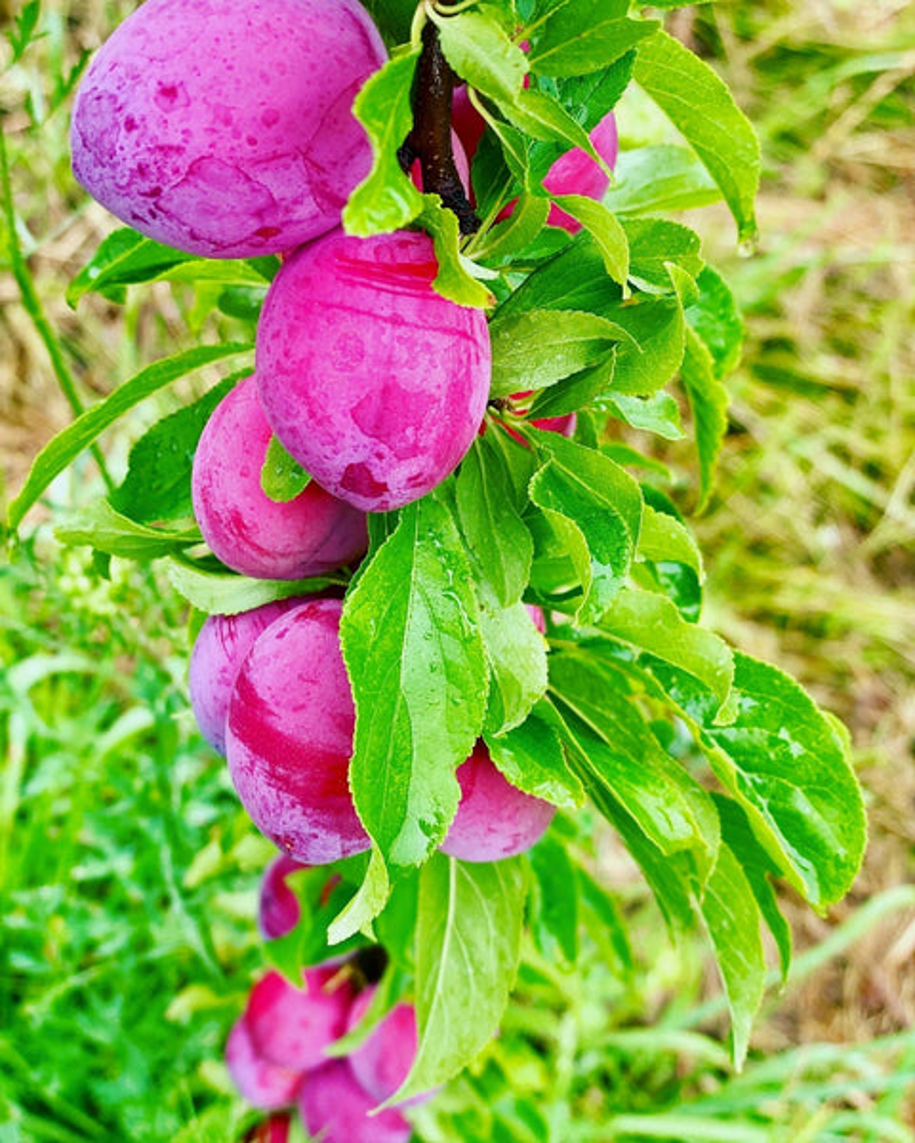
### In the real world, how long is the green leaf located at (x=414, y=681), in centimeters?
7.0 cm.

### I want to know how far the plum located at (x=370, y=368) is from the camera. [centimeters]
31.1 cm.

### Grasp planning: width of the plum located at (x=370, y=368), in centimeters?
4.2 cm.

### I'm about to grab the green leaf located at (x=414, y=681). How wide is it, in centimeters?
2.6 cm.

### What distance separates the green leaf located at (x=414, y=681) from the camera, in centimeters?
33.8 cm.

